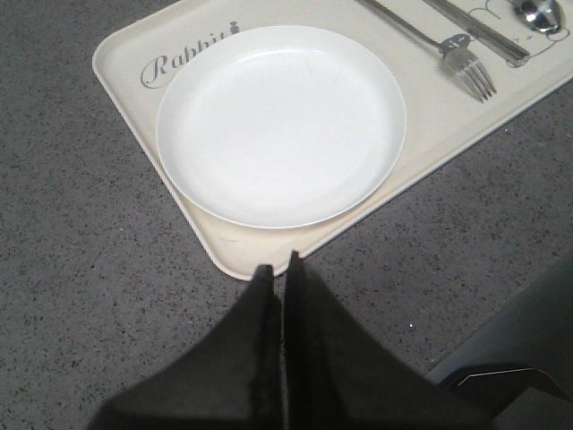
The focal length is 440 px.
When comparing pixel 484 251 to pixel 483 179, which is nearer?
pixel 484 251

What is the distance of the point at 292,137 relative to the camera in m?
0.332

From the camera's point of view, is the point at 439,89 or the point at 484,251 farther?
the point at 439,89

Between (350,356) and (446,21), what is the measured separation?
37.3 cm

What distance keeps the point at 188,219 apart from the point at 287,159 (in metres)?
0.084

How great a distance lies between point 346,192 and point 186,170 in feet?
0.381

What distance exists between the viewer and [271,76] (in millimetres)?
362

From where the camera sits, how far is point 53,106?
0.368 m

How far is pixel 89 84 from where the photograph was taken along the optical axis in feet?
1.237

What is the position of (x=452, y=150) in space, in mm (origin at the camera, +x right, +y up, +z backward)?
(120, 33, -319)

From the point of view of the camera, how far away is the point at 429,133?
327mm

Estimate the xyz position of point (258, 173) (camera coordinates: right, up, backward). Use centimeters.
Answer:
(-2.1, 1.6, -32.0)

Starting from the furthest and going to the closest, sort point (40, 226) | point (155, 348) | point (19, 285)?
point (40, 226) → point (19, 285) → point (155, 348)

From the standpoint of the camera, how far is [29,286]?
295 millimetres

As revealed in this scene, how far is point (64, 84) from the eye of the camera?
379 millimetres

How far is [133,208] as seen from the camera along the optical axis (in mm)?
317

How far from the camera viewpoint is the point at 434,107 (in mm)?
338

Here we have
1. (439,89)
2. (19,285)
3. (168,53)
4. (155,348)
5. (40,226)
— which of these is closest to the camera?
(155,348)

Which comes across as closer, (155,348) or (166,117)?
(155,348)

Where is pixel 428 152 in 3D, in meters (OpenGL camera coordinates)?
(0.103, 0.031, -0.320)

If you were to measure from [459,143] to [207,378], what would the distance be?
29.7cm

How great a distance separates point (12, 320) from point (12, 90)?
0.673ft

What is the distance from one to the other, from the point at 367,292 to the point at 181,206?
13.6 centimetres
